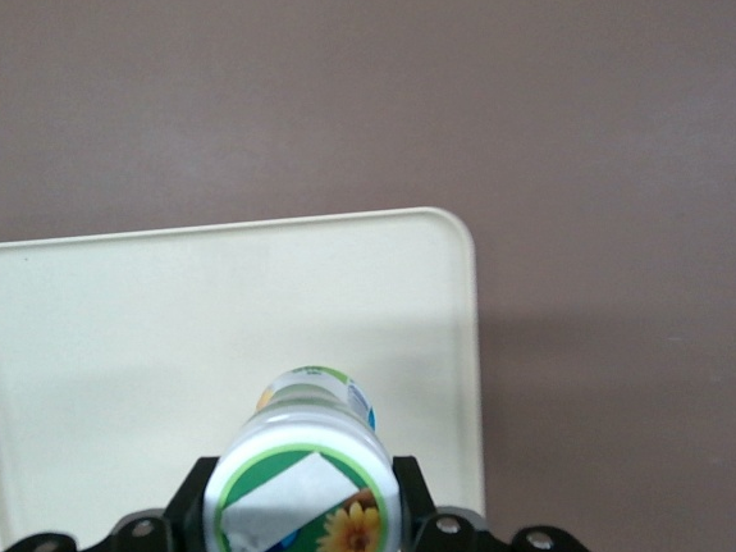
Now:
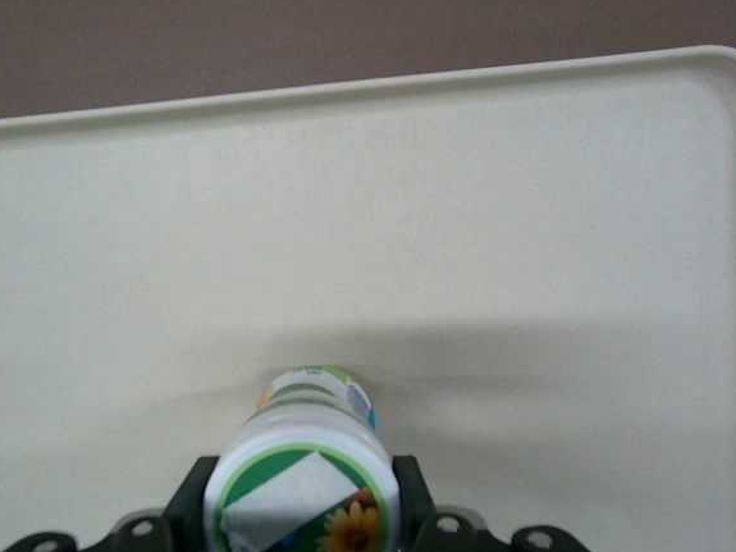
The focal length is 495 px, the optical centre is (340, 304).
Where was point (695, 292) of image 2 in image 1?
[432, 342]
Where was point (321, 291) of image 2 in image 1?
[213, 336]
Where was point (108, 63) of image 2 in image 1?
[89, 203]
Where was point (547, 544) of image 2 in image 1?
on the gripper
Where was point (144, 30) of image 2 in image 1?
[109, 185]
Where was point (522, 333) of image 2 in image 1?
[330, 363]
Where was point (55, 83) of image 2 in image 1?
[59, 214]
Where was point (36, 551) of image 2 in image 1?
on the gripper
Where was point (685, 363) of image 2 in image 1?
[427, 382]
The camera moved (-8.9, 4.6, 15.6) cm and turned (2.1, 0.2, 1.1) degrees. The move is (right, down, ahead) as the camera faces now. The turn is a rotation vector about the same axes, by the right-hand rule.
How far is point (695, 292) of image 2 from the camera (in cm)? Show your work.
Same point in image 1: (432, 342)
Lens distortion: small
Without the rotation = (432, 342) rotated by (-2.1, -0.2, -1.1) degrees = (431, 359)
Shift in x = 431 − 695 = -264 px
Pixels from centre = 431 − 340 = 91 px
Depth = (focal length × move right − pixels from centre × move ahead) ÷ shift = (495 × (-8.9) − 91 × 15.6) ÷ (-264) = (-4405.5 − 1419.6) ÷ (-264) = -5825.1 ÷ (-264) = 22.1 cm
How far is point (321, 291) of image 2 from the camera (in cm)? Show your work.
Same point in image 1: (213, 336)
Lens distortion: small
Without the rotation = (213, 336) rotated by (-2.1, -0.2, -1.1) degrees = (212, 357)
Shift in x = 212 − 321 = -109 px
Pixels from centre = 212 − 340 = -128 px
Depth = (focal length × move right − pixels from centre × move ahead) ÷ shift = (495 × (-8.9) − (-128) × 15.6) ÷ (-109) = (-4405.5 − (-1996.8)) ÷ (-109) = -2408.7 ÷ (-109) = 22.1 cm
